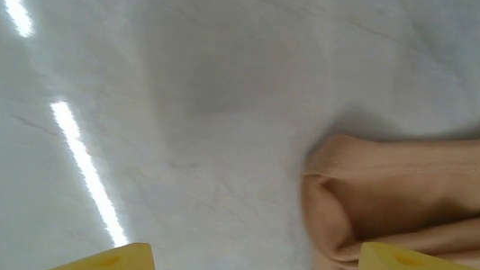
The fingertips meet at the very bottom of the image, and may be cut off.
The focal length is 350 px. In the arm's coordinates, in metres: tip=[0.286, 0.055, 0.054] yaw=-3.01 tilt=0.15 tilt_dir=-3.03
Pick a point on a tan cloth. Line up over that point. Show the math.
Tan cloth: at (466, 202)
Spot straight below the gripper: (238, 179)
Offset right in the picture ≈ 0.090 m
Offset up in the picture ≈ -0.016 m
Picture right, in the arm's axes = (cos(yaw), sin(yaw)) = (cos(-3.01), sin(-3.01)) = (-0.991, -0.131)
Picture up, in the arm's axes = (-sin(yaw), cos(yaw)) = (0.131, -0.991)
Move = offset right × picture right + offset up × picture up = 0.090 × (-0.991, -0.131) + (-0.016) × (0.131, -0.991) = (-0.091, 0.004) m
New position = tip + move = (0.286, 0.055) + (-0.091, 0.004) = (0.195, 0.059) m
Length of the move = √((-0.091)² + 0.004²) = 0.091 m
Lined up before moving (within 0.02 m)? 0.091 ≥ 0.02, so no
